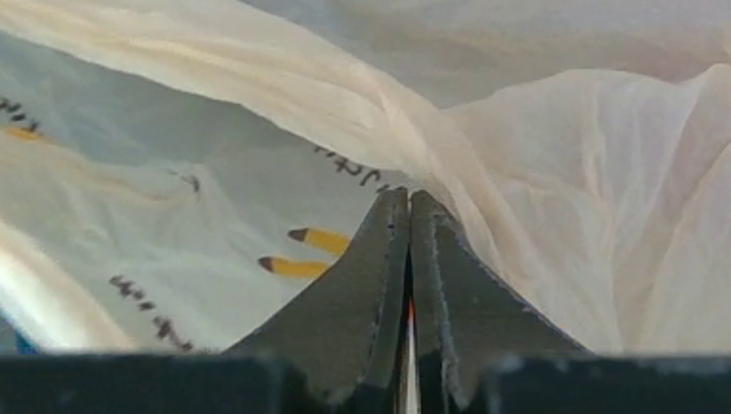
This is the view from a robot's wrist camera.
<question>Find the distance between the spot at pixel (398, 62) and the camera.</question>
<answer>28.7 centimeters</answer>
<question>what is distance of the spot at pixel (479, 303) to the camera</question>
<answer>9.3 centimeters</answer>
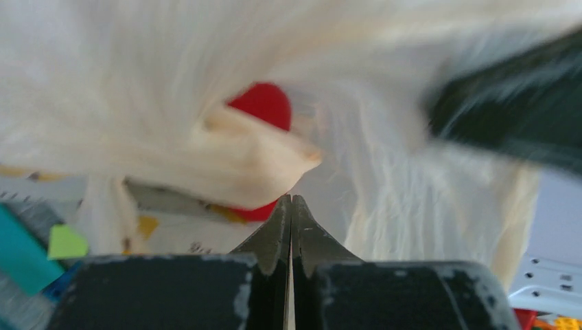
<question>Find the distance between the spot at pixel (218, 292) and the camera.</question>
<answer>3.1 centimeters</answer>
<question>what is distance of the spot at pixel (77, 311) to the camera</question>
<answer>3.0 centimeters</answer>
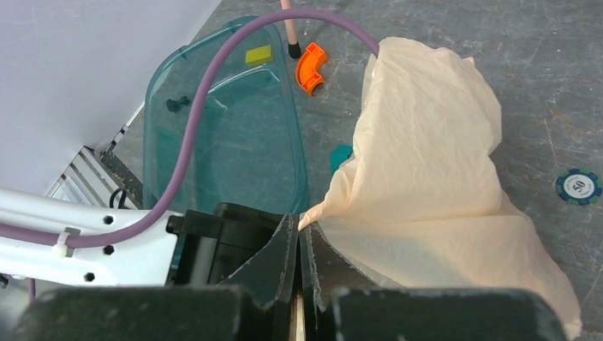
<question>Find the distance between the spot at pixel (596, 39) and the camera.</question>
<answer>43.3 centimeters</answer>
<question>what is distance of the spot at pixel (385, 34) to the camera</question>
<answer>55.9 centimeters</answer>
